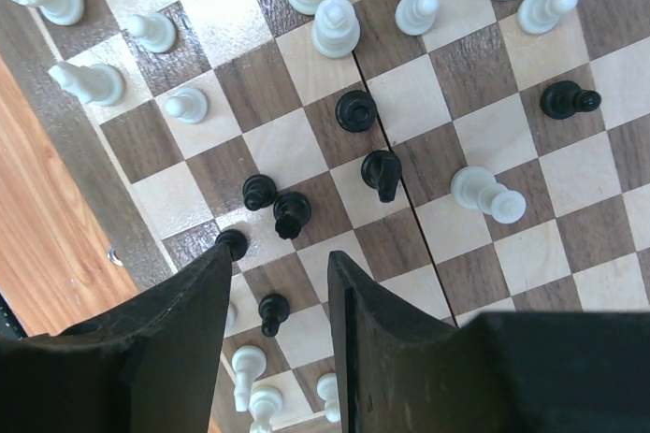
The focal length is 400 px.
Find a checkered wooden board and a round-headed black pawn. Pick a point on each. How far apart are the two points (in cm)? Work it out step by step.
Checkered wooden board: pixel (593, 254), depth ≈ 18.8 cm
Round-headed black pawn: pixel (356, 109), depth ≈ 16.7 cm
Offset across the image ≈ 13.1 cm
Depth offset = 18.8 - 16.7 = 2.1 cm
Distance = sqrt(offset across the image^2 + depth offset^2) = sqrt(13.1^2 + 2.1^2) = 13.3 cm
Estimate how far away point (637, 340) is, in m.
0.033
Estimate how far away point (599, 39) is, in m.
0.163
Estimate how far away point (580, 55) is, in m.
0.165
